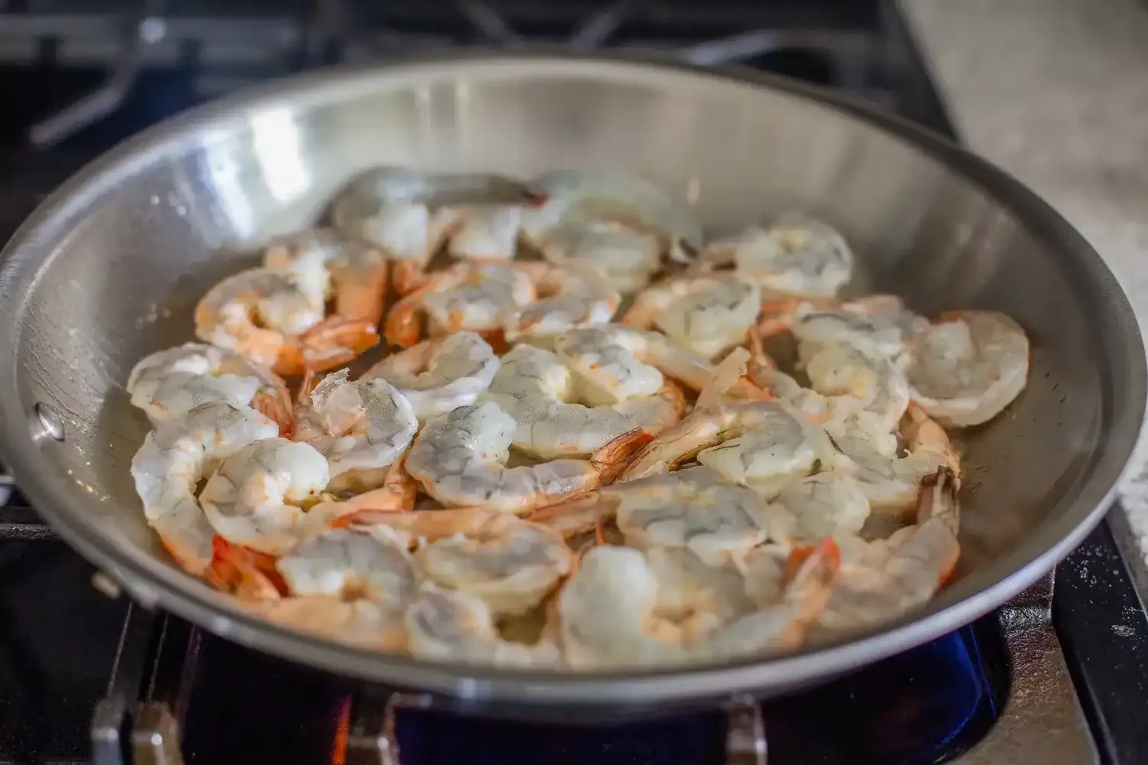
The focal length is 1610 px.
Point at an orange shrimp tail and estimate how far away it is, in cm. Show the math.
Location: (326, 346)
Endpoints: (273, 369), (374, 328)
Apparent span = √((374 - 273)² + (369 - 328)²) = 109 px
Physical span ≈ 3.0 cm
Distance from the camera = focal length · physical span / apparent span = 1610 · 3.0 / 109 = 44.3 cm
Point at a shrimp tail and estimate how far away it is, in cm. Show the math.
Location: (243, 571)
Endpoints: (211, 555), (286, 592)
Apparent span = √((286 - 211)² + (592 - 555)²) = 84 px
Physical span ≈ 1.9 cm
Distance from the camera = focal length · physical span / apparent span = 1610 · 1.9 / 84 = 36.4 cm
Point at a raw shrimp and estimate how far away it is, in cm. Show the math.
Location: (654, 636)
Endpoints: (560, 617), (824, 606)
Apparent span = √((824 - 560)² + (617 - 606)²) = 264 px
Physical span ≈ 5.7 cm
Distance from the camera = focal length · physical span / apparent span = 1610 · 5.7 / 264 = 34.8 cm
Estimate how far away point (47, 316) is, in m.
0.42
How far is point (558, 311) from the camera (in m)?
0.45
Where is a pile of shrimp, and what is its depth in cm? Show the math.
Location: (560, 429)
Endpoints: (133, 402), (994, 415)
Apparent span = √((994 - 133)² + (415 - 402)²) = 861 px
Physical span ≈ 22.0 cm
Distance from the camera = focal length · physical span / apparent span = 1610 · 22.0 / 861 = 41.1 cm
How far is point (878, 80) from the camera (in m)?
0.59
